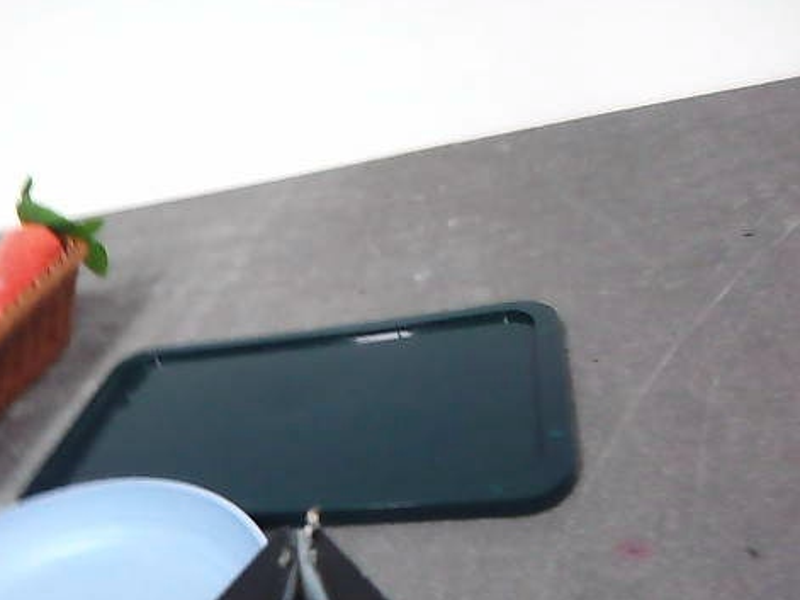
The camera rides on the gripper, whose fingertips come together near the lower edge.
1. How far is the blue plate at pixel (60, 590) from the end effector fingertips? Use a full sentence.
The gap between the jaw tips and the blue plate at pixel (60, 590) is about 23.0 centimetres.
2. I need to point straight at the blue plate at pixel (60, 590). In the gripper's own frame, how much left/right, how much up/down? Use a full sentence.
Aligning the claw with the blue plate at pixel (60, 590) in the gripper's own frame takes 10.1 centimetres to the left and 11.9 centimetres down.
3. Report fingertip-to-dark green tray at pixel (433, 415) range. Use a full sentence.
Right now, the dark green tray at pixel (433, 415) is 25.1 centimetres from the gripper tips.
